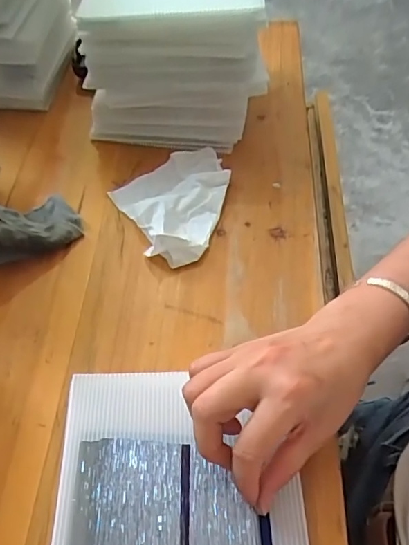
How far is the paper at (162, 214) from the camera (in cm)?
46.7
